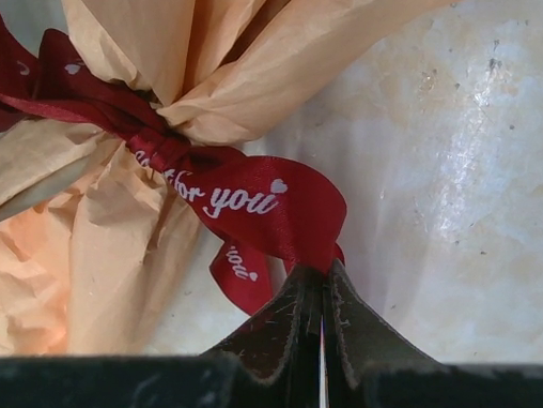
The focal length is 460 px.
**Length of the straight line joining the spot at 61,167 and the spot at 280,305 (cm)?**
Approximately 9.2 cm.

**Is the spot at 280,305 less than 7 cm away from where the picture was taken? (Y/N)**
N.

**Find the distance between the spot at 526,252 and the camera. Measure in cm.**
Approximately 19.2 cm.

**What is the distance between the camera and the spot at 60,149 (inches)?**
Approximately 6.0 in.

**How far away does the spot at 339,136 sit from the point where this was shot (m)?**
Approximately 0.191 m.

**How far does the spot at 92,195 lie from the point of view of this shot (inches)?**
Approximately 6.1 in.

